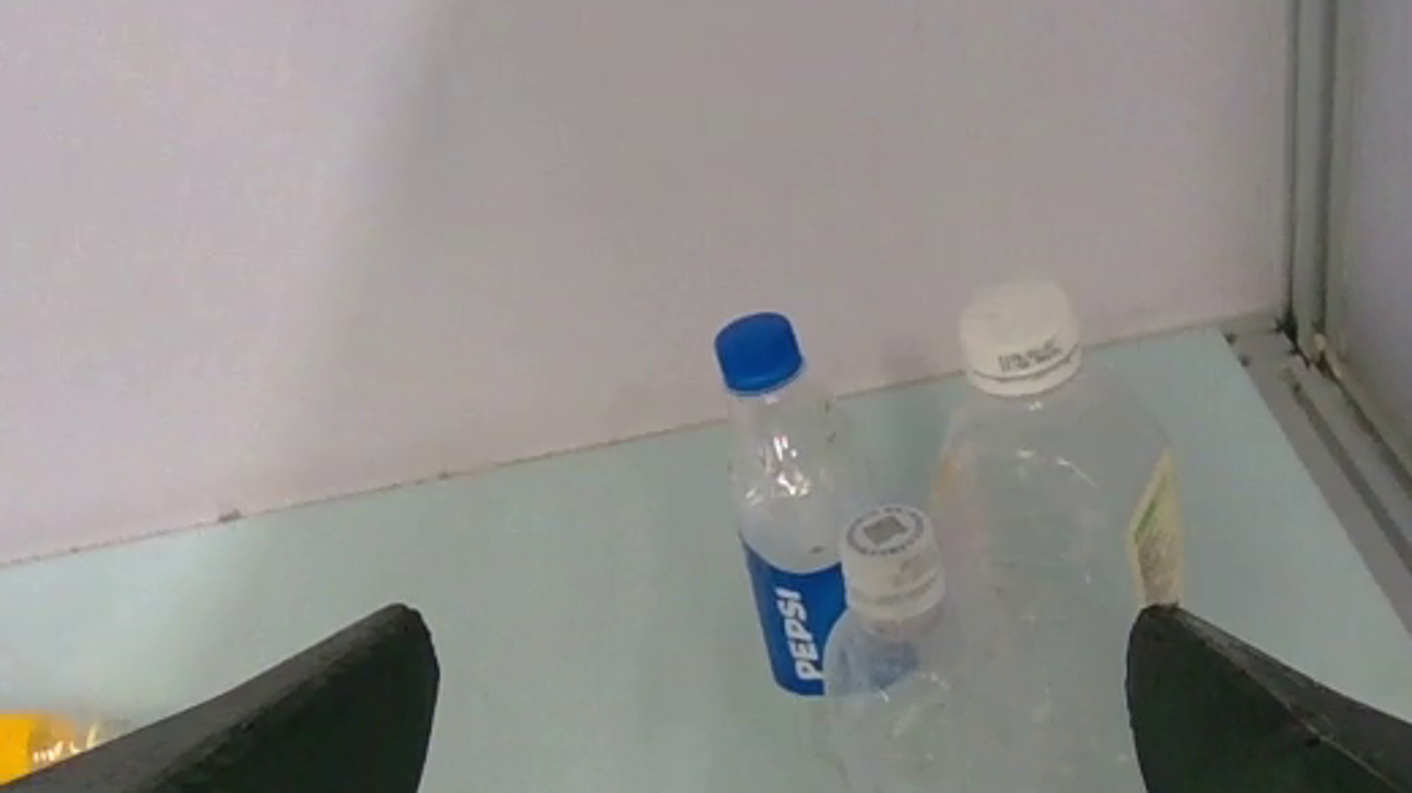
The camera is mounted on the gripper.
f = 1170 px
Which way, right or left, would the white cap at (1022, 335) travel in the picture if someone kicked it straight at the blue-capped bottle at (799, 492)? Left
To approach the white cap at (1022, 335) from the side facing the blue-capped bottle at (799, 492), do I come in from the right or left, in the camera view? Left
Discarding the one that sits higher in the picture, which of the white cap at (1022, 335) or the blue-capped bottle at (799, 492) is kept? The blue-capped bottle
